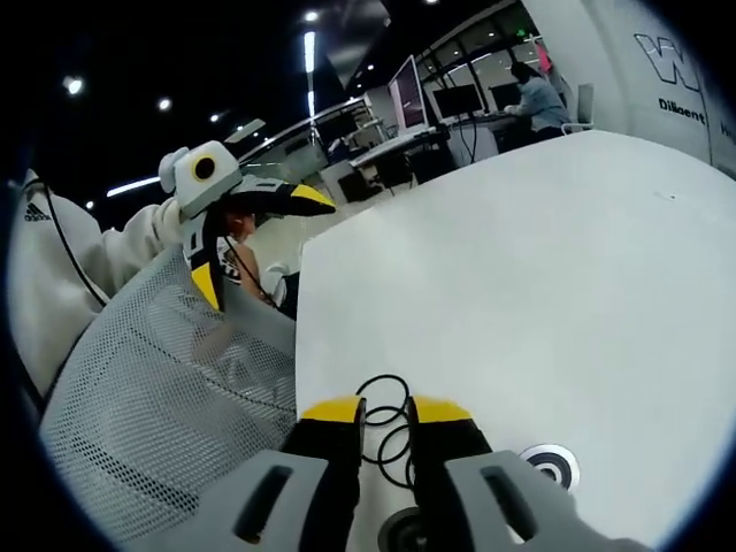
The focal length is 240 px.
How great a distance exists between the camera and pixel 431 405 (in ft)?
0.323

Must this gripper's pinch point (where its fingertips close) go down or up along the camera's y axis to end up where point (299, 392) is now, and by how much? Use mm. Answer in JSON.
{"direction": "down", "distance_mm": 39}

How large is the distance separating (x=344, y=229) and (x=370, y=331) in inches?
12.86

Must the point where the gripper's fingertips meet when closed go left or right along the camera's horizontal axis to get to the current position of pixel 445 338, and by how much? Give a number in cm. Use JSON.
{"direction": "right", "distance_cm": 4.9}

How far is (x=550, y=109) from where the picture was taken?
111.4 cm

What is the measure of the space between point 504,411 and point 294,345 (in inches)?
9.41

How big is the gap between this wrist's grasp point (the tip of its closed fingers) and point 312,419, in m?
0.053

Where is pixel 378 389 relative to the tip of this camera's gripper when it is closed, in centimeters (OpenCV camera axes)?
(-0.4, 1.9, 4.6)

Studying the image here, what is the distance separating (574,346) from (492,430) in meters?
0.081

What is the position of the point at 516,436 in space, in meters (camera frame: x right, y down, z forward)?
(0.079, 0.089, 0.102)

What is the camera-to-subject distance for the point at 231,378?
0.587 ft

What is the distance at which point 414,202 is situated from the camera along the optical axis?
0.462 m

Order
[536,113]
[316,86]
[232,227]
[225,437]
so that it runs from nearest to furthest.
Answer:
[225,437] < [232,227] < [536,113] < [316,86]

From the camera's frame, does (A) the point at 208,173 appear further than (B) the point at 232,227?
No

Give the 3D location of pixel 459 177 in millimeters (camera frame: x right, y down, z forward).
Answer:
(183, -238, 498)

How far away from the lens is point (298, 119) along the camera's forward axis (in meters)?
4.091

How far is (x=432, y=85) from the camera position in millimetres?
3375

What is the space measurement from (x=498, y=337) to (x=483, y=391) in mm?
45

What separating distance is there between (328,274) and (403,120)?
0.690 metres

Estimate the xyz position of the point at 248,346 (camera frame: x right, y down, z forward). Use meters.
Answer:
(-0.135, 0.067, 0.222)

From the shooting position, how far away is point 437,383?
15.6cm

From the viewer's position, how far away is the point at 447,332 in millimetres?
187

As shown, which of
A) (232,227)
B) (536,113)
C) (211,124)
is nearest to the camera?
(232,227)

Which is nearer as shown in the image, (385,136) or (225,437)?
(225,437)

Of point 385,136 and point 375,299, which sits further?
point 385,136

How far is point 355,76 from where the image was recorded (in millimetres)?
637

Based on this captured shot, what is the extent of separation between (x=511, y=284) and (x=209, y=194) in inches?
12.30
